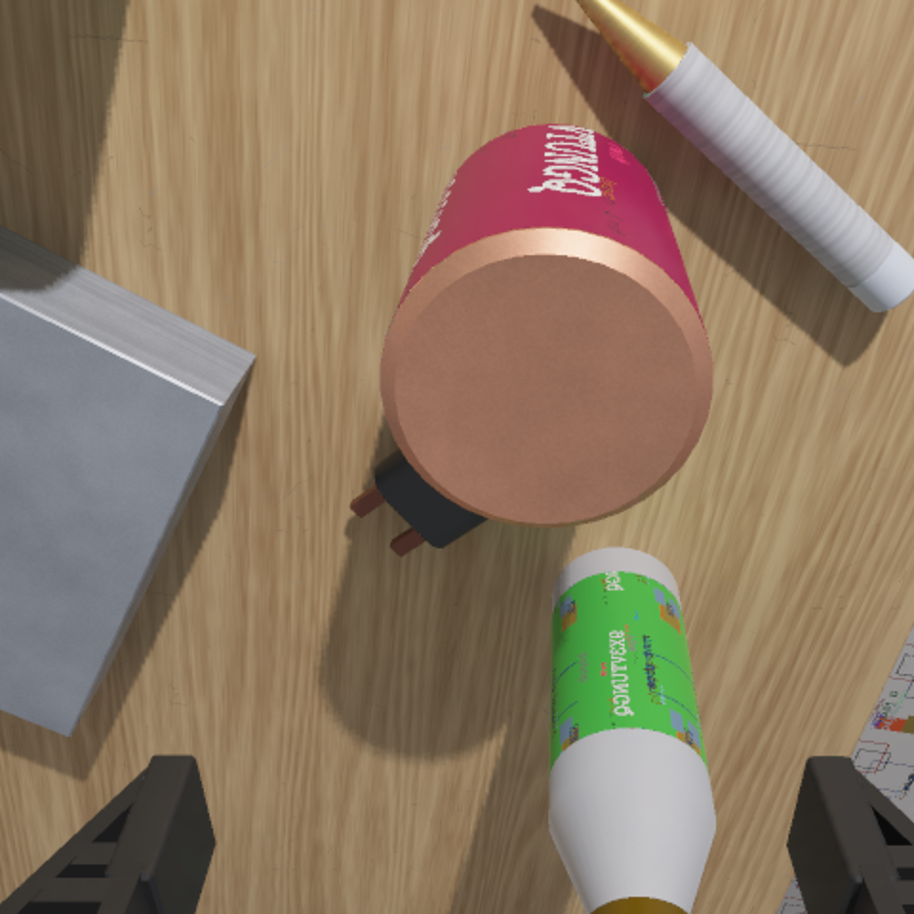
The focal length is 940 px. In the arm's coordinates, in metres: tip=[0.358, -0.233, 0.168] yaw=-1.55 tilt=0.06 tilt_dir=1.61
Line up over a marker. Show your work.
Marker: pixel (758, 157)
Going straight down, the gripper lands at: (525, 437)
Gap right in the image ≈ 0.061 m
Gap up in the image ≈ 0.041 m
Image right, in the arm's axes = (cos(yaw), sin(yaw)) = (cos(-1.55), sin(-1.55)) = (0.021, -1.000)
Image up, in the arm's axes = (-sin(yaw), cos(yaw)) = (1.000, 0.021)
Move = gap right * image right + gap up * image up = 0.061 * (0.021, -1.000) + 0.041 * (1.000, 0.021) = (0.042, -0.060) m
New position = tip + move = (0.358, -0.233) + (0.042, -0.060) = (0.400, -0.293) m
Distance to move = sqrt(0.042^2 + (-0.060)^2) = 0.073 m
Lined up already (within 0.02 m)? 0.073 >= 0.02, so no
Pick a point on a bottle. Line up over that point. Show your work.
Bottle: pixel (625, 737)
Going straight down, the gripper lands at: (525, 437)
Gap right in the image ≈ 0.031 m
Gap up in the image ≈ -0.110 m
Image right, in the arm's axes = (cos(yaw), sin(yaw)) = (cos(-1.55), sin(-1.55)) = (0.021, -1.000)
Image up, in the arm's axes = (-sin(yaw), cos(yaw)) = (1.000, 0.021)
Move = gap right * image right + gap up * image up = 0.031 * (0.021, -1.000) + (-0.110) * (1.000, 0.021) = (-0.109, -0.033) m
New position = tip + move = (0.358, -0.233) + (-0.109, -0.033) = (0.249, -0.266) m
Distance to move = sqrt((-0.109)^2 + (-0.033)^2) = 0.114 m
Lined up already (within 0.02 m)? 0.114 >= 0.02, so no
